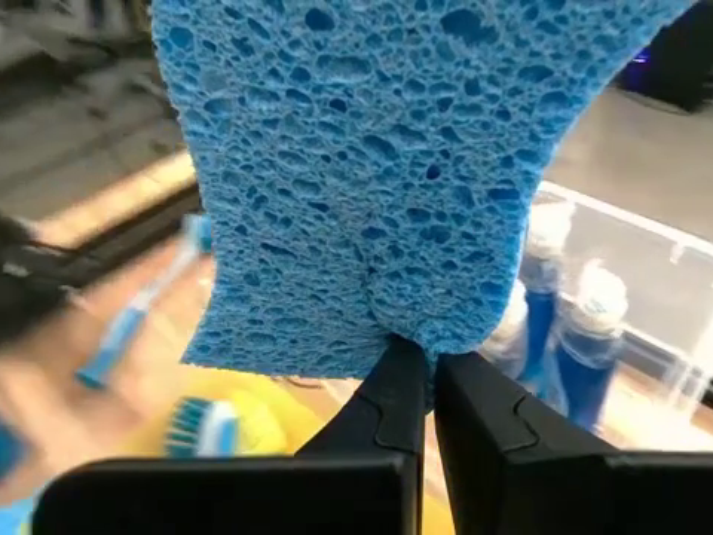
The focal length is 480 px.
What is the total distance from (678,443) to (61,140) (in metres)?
2.896

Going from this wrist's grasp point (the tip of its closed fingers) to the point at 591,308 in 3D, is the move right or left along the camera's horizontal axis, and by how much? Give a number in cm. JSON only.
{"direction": "right", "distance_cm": 12.9}

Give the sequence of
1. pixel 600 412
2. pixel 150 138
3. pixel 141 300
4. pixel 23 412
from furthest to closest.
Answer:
1. pixel 150 138
2. pixel 141 300
3. pixel 23 412
4. pixel 600 412

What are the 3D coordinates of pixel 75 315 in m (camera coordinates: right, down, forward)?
(-0.319, 0.055, 0.567)

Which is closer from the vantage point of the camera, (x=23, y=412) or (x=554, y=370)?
(x=554, y=370)

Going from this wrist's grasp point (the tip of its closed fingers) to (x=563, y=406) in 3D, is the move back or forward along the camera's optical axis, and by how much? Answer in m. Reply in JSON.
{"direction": "forward", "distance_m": 0.234}

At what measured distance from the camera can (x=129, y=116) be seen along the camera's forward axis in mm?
2661

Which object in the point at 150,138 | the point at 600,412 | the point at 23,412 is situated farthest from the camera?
the point at 150,138

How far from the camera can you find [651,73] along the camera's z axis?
2.335 meters

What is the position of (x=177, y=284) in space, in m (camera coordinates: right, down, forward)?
(-0.210, 0.020, 0.584)

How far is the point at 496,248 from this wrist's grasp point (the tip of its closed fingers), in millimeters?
31

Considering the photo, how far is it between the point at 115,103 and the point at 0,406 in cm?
275.6

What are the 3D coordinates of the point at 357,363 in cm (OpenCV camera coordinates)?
(0.0, 2.2, 10.9)

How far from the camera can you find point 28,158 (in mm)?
2436

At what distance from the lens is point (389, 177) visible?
3.26 inches

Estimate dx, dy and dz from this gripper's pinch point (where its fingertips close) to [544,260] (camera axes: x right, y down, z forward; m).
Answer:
(0.122, -0.023, 0.241)

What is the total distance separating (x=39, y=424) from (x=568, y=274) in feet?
1.625

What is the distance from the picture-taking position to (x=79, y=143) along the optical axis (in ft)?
8.155

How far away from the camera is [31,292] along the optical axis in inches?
22.02

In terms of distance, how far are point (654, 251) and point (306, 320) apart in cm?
34.0

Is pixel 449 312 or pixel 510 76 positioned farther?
pixel 449 312

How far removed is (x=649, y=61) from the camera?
91.57 inches

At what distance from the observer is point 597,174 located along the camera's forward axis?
196.9 centimetres

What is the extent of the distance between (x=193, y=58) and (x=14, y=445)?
0.489 m

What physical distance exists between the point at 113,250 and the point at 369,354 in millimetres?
611

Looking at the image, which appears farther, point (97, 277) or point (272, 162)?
point (97, 277)

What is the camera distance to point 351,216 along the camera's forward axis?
3.48 inches
